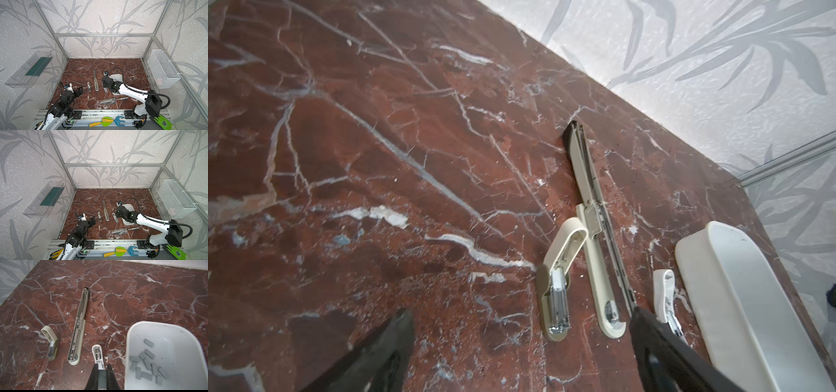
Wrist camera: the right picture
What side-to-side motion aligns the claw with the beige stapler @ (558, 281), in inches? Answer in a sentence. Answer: Lining my fingers up with the beige stapler @ (558, 281) takes a sideways move of 1.6 in right.
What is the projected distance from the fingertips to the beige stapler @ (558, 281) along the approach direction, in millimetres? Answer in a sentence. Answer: In the pointing direction, the distance still to close between the jaws and the beige stapler @ (558, 281) is 101 mm.
